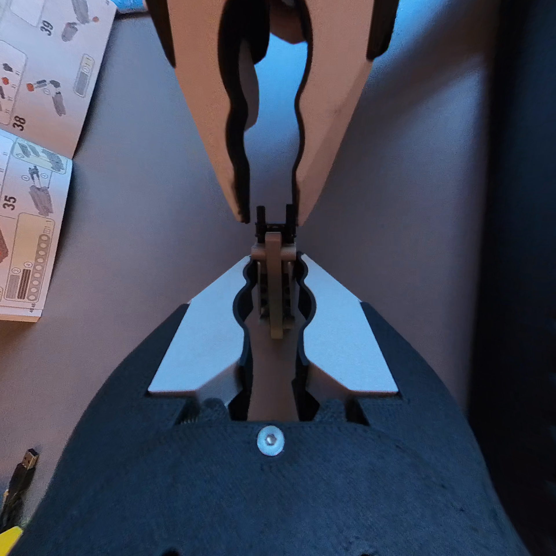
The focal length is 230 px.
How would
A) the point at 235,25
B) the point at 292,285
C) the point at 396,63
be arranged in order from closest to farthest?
1. the point at 235,25
2. the point at 292,285
3. the point at 396,63

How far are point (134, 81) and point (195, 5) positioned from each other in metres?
0.24

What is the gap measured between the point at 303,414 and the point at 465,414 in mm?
88

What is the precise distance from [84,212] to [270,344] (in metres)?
0.24

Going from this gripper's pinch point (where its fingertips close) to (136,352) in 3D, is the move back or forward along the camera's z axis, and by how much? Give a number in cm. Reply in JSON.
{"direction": "back", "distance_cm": 7.8}

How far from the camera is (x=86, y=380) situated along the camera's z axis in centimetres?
21.6

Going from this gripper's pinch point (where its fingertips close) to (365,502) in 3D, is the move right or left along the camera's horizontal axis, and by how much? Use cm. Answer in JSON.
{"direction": "right", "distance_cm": 1.6}

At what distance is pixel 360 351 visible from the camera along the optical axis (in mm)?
74

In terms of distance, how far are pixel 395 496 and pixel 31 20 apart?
0.42 m

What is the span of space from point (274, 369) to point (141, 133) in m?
0.26

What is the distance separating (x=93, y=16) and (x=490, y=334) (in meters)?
0.46

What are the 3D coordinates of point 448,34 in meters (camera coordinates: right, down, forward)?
(0.109, -0.156, 0.149)

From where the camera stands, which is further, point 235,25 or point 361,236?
point 361,236

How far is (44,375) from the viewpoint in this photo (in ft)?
0.77

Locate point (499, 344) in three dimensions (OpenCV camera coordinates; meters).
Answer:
(0.105, 0.032, 0.111)

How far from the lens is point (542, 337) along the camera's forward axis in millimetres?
102

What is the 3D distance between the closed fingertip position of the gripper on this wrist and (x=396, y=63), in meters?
0.15

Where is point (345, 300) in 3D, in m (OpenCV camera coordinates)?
(0.028, 0.009, 0.096)

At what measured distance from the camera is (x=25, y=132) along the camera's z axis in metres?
0.23

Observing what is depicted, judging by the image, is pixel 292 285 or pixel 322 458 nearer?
pixel 322 458

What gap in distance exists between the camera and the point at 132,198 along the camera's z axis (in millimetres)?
226

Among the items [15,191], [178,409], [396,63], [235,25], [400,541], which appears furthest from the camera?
[15,191]

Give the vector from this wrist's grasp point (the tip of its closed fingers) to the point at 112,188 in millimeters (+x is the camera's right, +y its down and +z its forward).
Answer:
(-167, -76, 84)

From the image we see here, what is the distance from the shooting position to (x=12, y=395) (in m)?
0.25

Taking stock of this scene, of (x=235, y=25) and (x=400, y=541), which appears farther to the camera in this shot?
(x=235, y=25)

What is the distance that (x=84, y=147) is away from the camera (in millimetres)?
261

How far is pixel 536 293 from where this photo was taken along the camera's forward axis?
0.10 metres
